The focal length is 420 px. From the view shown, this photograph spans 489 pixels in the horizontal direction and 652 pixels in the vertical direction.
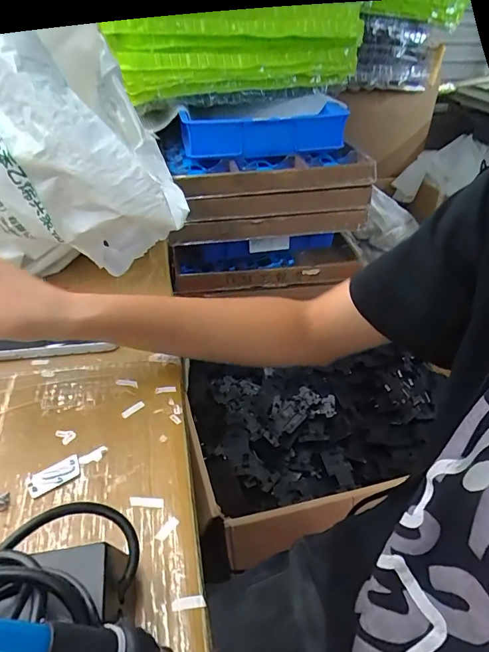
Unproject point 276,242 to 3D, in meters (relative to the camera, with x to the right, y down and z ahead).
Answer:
(0.075, -0.199, 1.009)

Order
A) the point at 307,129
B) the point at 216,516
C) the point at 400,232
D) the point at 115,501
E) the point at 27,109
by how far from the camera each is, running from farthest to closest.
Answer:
1. the point at 400,232
2. the point at 307,129
3. the point at 216,516
4. the point at 27,109
5. the point at 115,501

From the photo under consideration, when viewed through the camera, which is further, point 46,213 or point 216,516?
point 216,516

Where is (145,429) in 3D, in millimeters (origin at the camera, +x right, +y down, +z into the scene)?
(-78, 82, 335)

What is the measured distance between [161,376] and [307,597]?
0.27 m

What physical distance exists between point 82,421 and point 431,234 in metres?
0.30

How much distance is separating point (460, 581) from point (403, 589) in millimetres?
46

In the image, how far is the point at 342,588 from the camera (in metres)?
0.41

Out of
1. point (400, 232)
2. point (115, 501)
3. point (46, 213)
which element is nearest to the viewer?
point (115, 501)

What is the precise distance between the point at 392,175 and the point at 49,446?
1903mm

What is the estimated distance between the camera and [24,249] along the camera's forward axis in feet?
1.50

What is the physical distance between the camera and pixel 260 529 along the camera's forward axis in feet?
2.23

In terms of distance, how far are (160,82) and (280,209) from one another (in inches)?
15.88

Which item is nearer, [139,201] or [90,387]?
[90,387]

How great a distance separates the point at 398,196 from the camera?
1.90 meters

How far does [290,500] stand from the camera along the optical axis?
0.74 m

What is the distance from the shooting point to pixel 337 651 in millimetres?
386

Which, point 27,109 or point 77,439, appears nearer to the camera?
point 77,439

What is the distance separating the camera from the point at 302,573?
438 mm

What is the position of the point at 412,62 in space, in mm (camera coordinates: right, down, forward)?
(637, -998, 1599)

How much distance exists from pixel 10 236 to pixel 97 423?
23.5 centimetres

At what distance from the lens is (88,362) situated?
387 millimetres

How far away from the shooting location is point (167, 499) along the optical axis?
29.2 cm
